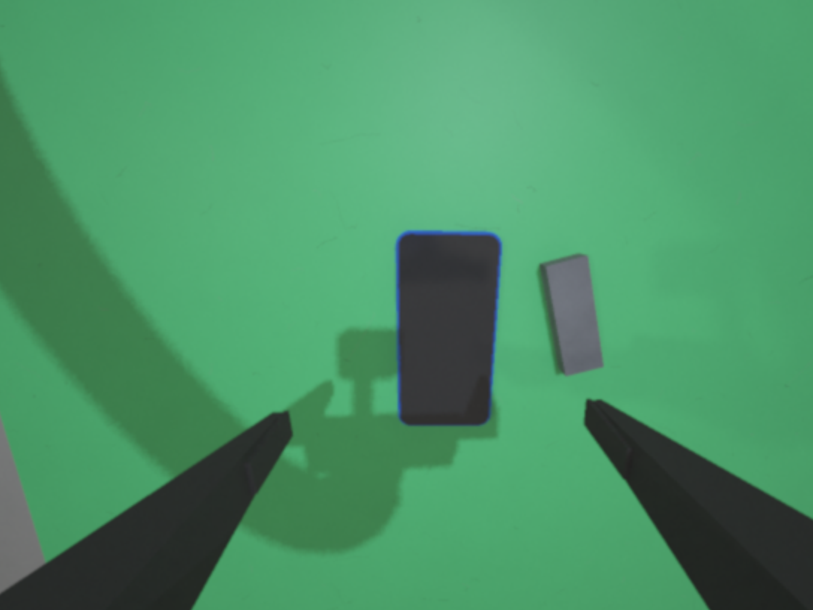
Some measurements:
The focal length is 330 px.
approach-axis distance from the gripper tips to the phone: 125 millimetres
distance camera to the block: 235 millimetres
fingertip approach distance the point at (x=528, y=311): 134 millimetres
